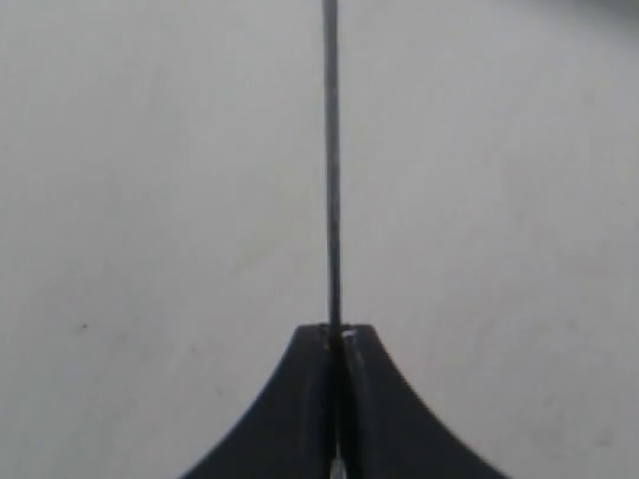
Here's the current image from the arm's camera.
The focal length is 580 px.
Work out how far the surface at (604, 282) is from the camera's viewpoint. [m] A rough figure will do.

0.16 m

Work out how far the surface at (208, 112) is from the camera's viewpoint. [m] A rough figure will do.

0.21 m

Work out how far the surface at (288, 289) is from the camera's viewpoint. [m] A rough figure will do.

0.19 m

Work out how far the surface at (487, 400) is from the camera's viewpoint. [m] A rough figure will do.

0.17 m

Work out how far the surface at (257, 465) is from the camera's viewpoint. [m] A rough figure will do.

0.07 m

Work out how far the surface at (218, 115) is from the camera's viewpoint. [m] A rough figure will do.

0.20 m

